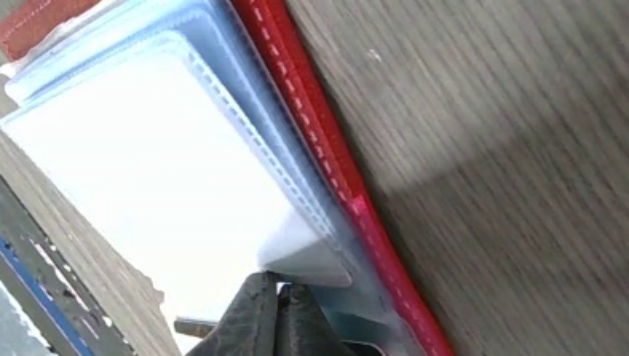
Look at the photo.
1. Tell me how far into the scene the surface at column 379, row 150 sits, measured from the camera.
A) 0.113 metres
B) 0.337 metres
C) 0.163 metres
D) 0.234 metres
A)
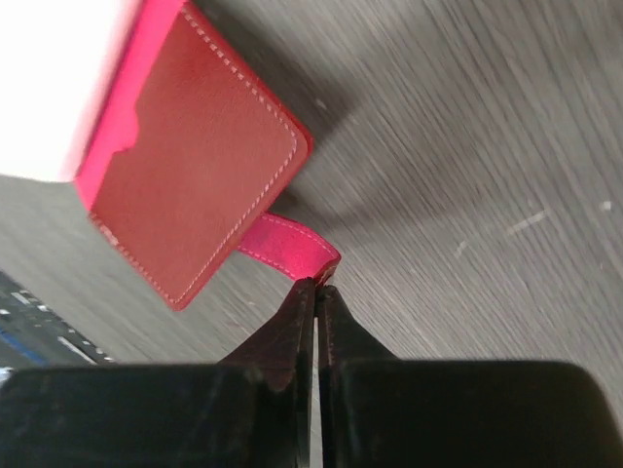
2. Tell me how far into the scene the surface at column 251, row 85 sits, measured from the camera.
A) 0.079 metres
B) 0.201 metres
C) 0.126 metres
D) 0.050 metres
C)
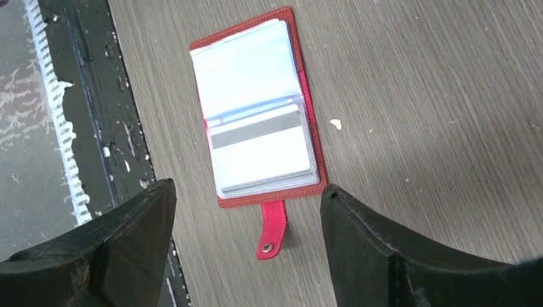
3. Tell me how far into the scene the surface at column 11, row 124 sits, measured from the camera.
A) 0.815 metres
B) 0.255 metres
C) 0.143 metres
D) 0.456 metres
D)
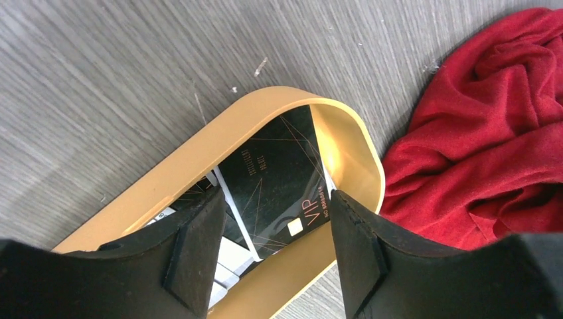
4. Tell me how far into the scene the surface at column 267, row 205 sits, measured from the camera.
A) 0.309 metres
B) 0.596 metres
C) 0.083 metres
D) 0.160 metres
D)
